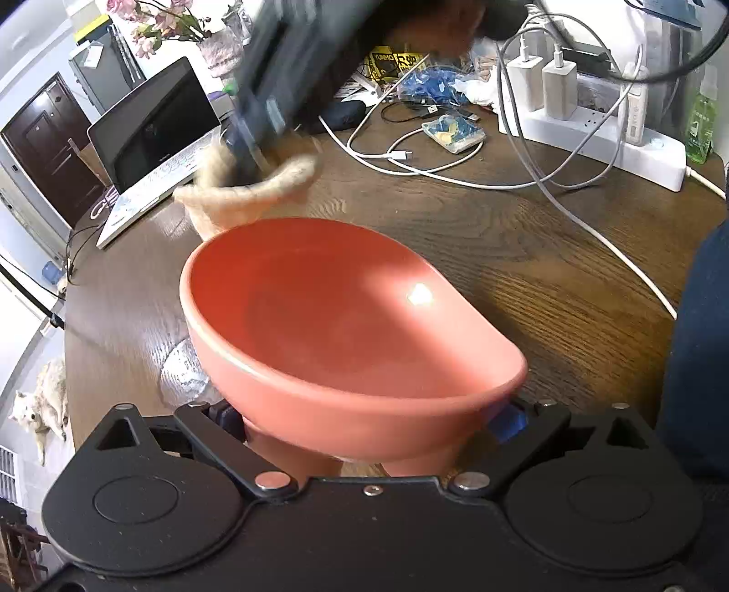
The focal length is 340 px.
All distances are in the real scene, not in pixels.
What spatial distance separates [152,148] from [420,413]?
2.785 ft

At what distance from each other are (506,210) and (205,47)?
0.984 m

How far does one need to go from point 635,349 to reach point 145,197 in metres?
0.757

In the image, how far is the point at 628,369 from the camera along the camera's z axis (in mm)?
163

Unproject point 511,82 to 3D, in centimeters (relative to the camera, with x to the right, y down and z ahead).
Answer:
(14.9, -23.5, 28.7)

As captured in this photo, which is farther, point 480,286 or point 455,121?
point 455,121

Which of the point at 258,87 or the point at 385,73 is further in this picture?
the point at 385,73

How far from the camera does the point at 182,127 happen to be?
620mm

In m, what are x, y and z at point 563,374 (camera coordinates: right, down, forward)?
(0.115, 0.044, 0.178)

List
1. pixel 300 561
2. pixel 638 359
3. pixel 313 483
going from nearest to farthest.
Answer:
pixel 300 561 → pixel 313 483 → pixel 638 359

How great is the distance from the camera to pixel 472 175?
30.5cm

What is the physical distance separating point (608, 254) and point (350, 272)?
194 millimetres

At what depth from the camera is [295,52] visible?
0.339 feet

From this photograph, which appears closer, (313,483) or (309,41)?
(313,483)

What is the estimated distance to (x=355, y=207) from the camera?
0.326 metres

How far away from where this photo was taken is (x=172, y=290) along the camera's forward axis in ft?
1.140

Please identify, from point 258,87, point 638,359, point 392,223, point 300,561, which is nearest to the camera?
point 300,561

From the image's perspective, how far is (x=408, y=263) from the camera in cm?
19.3

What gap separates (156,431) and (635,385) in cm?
23.6

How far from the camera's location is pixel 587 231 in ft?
0.739

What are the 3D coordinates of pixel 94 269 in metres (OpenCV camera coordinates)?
(-0.533, -0.059, 0.489)

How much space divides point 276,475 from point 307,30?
142 mm

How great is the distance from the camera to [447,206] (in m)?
0.290
